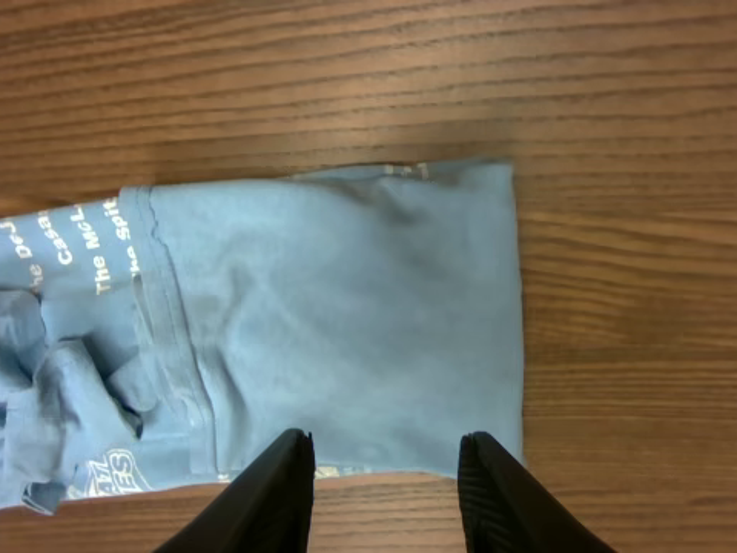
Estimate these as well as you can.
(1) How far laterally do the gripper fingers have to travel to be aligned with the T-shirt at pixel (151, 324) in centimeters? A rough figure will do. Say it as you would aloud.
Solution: thirteen centimetres left
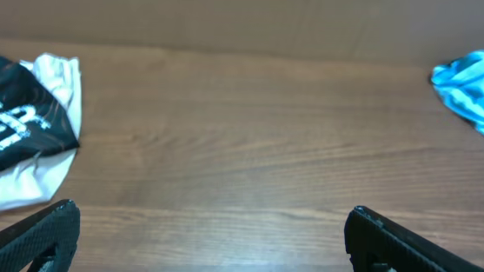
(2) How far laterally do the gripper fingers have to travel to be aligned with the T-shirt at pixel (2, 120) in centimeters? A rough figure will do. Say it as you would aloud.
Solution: twenty-six centimetres left
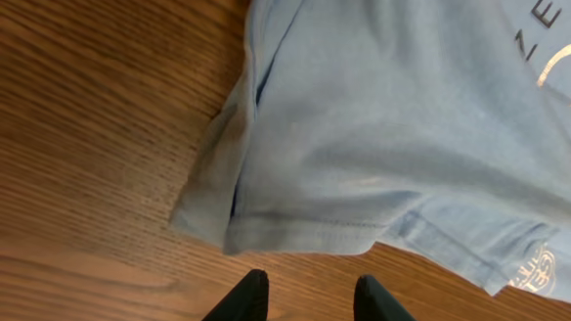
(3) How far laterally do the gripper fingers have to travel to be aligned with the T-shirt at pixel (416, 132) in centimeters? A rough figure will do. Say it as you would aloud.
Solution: five centimetres right
